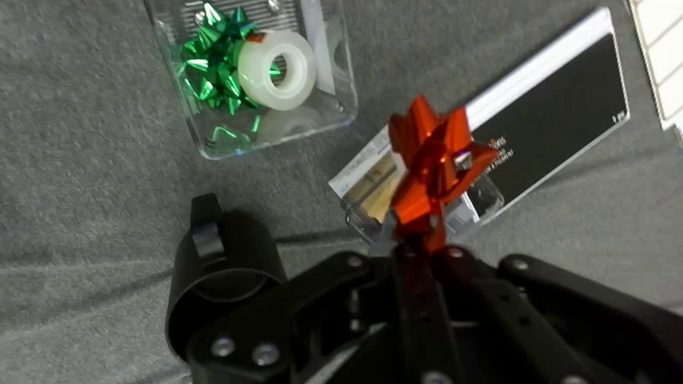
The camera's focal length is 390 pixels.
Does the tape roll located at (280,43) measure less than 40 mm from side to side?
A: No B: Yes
A
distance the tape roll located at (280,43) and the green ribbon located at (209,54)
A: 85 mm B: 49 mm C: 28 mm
B
